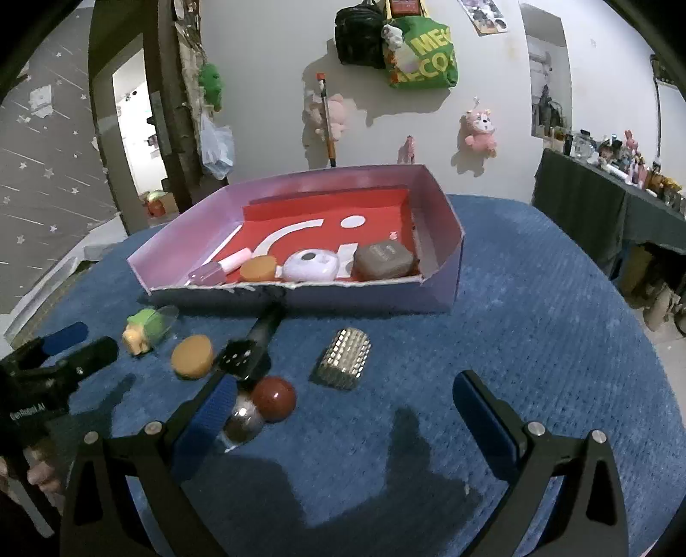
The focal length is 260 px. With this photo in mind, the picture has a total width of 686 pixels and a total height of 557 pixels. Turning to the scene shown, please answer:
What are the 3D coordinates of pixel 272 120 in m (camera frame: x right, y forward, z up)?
(-0.385, 1.140, 0.950)

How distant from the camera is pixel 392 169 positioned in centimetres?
32.6

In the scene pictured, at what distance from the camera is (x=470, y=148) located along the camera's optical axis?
1.084 m

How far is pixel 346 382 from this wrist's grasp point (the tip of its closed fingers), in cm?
2.4

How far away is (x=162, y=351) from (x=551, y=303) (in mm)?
347

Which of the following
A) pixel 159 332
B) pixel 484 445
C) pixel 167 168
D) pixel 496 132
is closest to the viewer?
pixel 484 445

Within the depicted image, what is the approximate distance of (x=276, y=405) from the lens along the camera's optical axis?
133 mm

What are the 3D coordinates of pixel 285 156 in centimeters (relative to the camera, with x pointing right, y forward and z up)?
(-32.2, 127.6, 77.5)

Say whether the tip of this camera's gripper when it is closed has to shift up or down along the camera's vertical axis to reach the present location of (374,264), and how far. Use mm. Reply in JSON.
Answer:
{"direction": "up", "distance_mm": 64}

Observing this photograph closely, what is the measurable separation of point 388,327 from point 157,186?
4.974 m

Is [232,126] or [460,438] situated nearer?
[460,438]

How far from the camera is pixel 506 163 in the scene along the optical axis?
3.536 feet

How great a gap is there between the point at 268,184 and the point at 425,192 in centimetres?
23.0

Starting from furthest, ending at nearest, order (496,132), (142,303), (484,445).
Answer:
(496,132) > (142,303) > (484,445)

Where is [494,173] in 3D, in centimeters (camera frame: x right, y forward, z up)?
(81.3, 113.5, 66.6)

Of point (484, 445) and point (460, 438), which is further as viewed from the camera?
point (460, 438)

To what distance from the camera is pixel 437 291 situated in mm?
178

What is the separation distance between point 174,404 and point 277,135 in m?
1.433

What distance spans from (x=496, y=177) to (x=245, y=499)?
1.563 m

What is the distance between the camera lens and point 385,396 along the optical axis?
14.9 cm

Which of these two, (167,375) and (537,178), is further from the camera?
(537,178)

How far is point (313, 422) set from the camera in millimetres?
141

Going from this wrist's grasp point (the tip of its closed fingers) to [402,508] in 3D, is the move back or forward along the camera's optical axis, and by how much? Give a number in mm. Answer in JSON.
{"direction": "back", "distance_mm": 34}

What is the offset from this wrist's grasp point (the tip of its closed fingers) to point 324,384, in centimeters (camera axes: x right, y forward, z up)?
(-1.3, 3.2, -1.9)

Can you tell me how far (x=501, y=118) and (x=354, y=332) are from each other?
1.451m

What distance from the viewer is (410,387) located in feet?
0.495

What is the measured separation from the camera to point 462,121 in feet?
3.279
